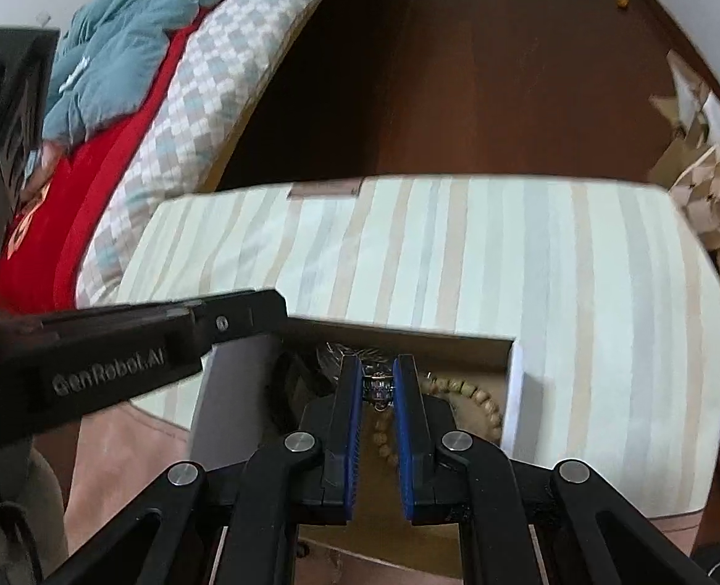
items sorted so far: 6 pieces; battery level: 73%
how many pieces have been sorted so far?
6 pieces have been sorted so far.
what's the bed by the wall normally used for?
sleeping or resting
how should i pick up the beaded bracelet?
gently, without pulling on the string
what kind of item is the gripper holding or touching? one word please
jewelry
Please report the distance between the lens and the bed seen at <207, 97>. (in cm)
50.6 centimetres
